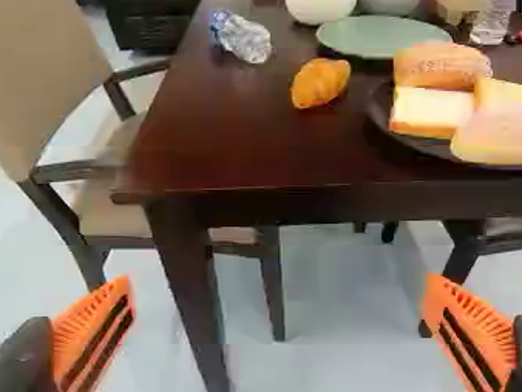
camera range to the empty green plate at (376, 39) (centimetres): 70.8
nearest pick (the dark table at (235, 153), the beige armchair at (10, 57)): dark table
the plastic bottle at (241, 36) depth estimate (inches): 23.9
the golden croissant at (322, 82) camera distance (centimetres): 49.9
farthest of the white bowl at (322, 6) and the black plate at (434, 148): white bowl
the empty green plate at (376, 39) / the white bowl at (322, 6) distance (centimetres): 14.2
